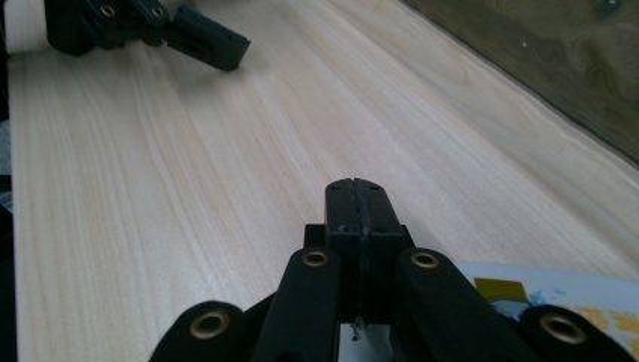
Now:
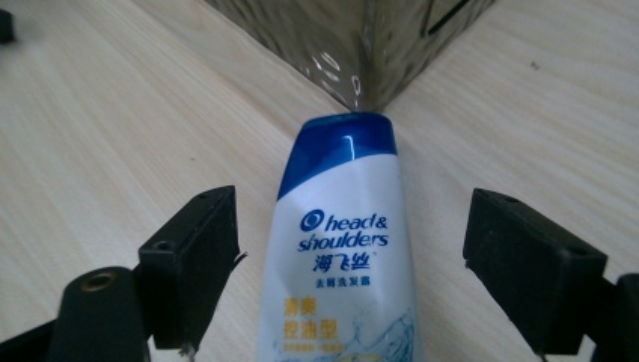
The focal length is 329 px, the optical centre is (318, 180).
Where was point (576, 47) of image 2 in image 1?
out of view
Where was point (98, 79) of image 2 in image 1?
[332, 127]
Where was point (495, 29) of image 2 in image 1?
out of view
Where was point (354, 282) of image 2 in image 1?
out of view
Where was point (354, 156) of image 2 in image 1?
out of view
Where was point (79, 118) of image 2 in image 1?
[309, 173]
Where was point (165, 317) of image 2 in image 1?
on the gripper
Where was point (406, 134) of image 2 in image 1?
out of view
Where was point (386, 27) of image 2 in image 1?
out of view
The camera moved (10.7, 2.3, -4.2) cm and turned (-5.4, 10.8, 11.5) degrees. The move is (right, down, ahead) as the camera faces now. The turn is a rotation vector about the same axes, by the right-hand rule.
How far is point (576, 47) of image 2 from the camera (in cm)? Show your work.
In image 1: out of view, so can't triangulate
Depth by eye ≈ 18.1 cm
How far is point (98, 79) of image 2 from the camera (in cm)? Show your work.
In image 1: (332, 127)
Lens distortion: small
With the camera's turn undone = (332, 127) rotated by (5.4, -10.8, -11.5) degrees = (255, 98)
Shift in x = 255 - 98 = 157 px
Pixels from centre = 255 - 318 = -63 px
Depth = (focal length * move right - pixels from centre * move ahead) / shift = (329 * 10.7 - (-63) * (-4.2)) / 157 = (3520.3 - 264.6) / 157 = 3255.7 / 157 = 20.7 cm
